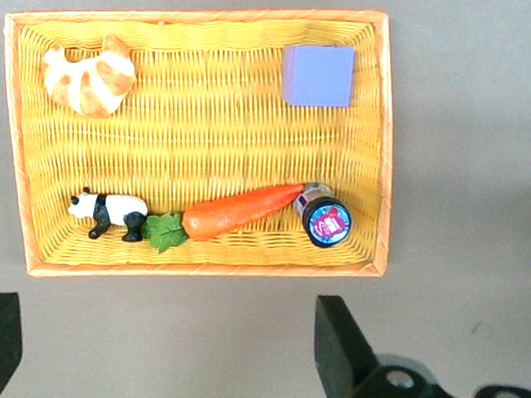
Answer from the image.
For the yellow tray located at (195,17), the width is 27.8 centimetres.
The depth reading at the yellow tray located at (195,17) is 51.3 centimetres.
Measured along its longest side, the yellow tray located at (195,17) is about 39.9 centimetres.
